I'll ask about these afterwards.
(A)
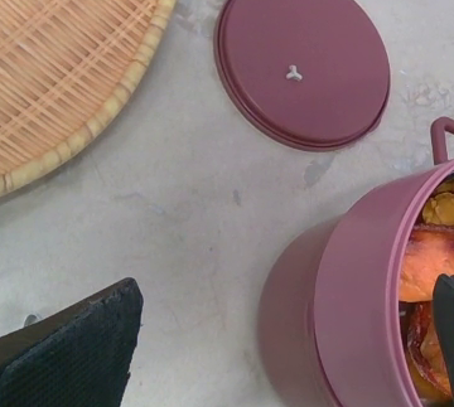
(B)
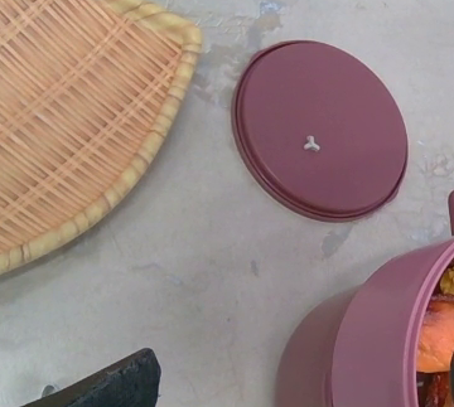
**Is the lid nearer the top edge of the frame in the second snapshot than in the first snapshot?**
No

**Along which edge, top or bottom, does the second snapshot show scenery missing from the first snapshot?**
Top

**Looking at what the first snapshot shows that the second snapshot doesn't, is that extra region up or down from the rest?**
Down

